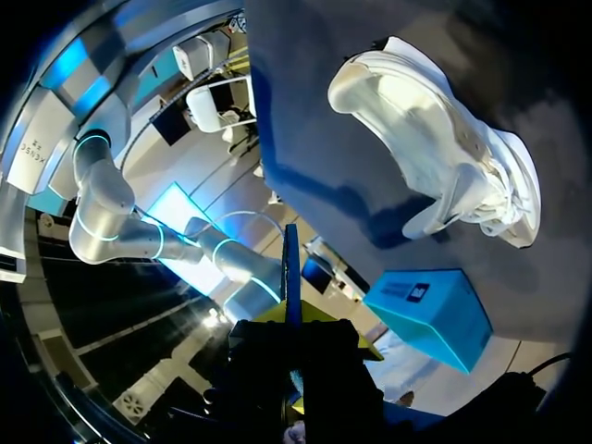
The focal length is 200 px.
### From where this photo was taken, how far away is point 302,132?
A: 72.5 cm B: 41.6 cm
B

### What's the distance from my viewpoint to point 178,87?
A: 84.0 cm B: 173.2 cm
B

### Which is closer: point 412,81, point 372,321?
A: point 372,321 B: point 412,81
B

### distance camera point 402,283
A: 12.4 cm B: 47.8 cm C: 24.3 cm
B

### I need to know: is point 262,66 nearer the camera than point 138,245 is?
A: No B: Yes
B

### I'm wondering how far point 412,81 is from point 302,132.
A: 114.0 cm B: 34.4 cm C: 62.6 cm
B

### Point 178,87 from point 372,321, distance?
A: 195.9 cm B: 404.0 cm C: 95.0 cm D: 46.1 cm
B

